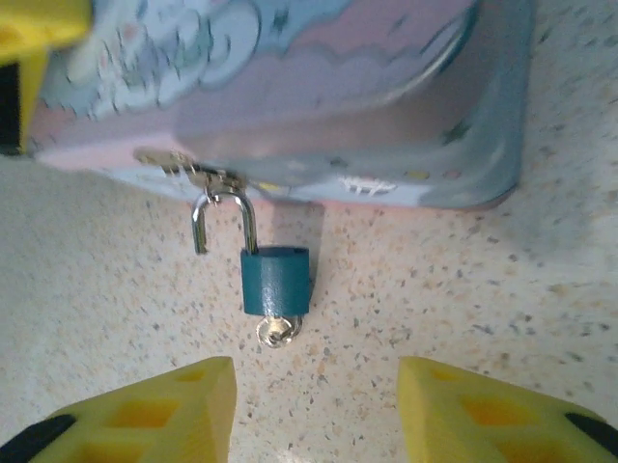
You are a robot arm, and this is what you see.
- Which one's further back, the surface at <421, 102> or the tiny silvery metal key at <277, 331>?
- The tiny silvery metal key at <277, 331>, I'd say.
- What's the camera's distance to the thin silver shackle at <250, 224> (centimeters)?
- 13.9 centimetres, roughly.
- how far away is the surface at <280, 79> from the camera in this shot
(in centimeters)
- Somewhere near 7.3 centimetres.
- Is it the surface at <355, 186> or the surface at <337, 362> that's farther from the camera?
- The surface at <337, 362> is further away.
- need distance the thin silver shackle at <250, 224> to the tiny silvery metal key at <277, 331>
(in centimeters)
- Straight line: 4.4 centimetres.
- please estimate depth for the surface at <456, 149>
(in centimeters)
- Maybe 7.7 centimetres.
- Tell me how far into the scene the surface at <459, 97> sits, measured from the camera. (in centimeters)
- About 6.4 centimetres.
